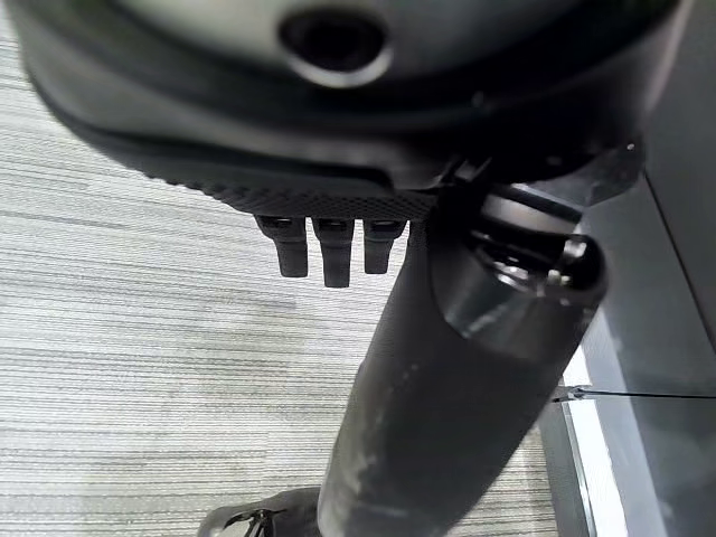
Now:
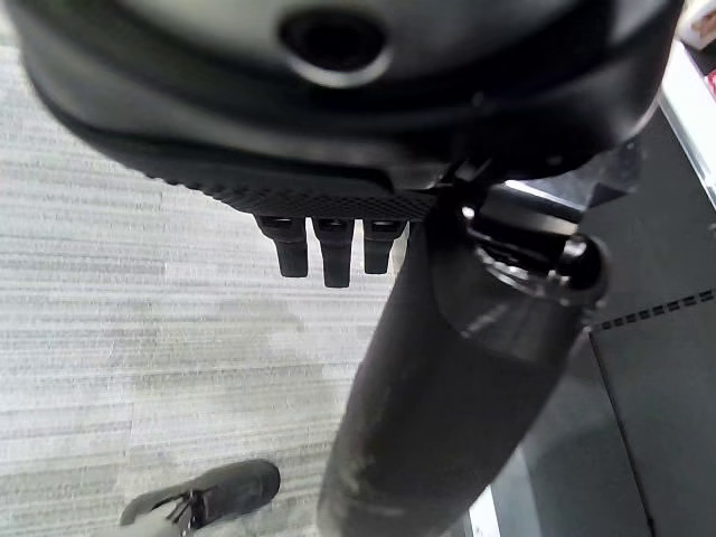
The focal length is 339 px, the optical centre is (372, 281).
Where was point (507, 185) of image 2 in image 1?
moved
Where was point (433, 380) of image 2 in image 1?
on the gripper
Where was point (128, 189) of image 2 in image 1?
hidden
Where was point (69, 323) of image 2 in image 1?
[209, 347]
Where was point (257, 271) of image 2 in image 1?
[369, 308]
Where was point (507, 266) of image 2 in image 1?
on the gripper
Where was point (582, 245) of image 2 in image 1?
on the gripper
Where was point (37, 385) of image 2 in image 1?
[178, 403]
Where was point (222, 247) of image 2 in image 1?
hidden
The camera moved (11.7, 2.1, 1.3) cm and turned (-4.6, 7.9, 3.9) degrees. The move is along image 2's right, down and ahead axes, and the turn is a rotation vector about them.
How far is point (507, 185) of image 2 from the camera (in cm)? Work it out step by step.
Same point in image 1: it moved, so can't triangulate
Estimated depth ~ 5.9 cm
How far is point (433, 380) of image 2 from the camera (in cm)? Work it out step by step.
Same point in image 1: it moves with the camera, so can't triangulate
Estimated depth ~ 6.1 cm
